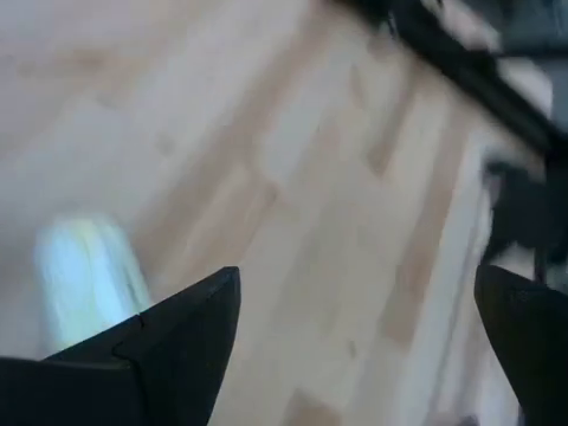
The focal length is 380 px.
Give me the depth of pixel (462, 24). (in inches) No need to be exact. Roughly 23 in from the viewpoint.
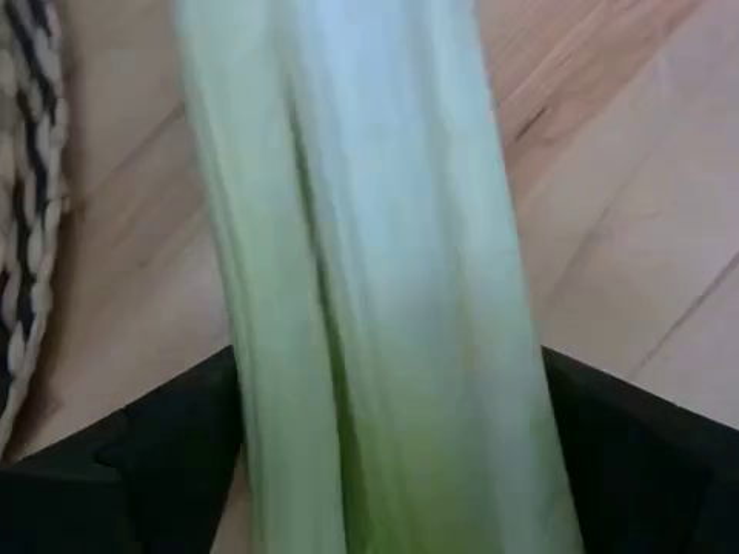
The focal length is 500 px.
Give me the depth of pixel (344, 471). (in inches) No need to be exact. Roughly 3 in from the viewpoint.
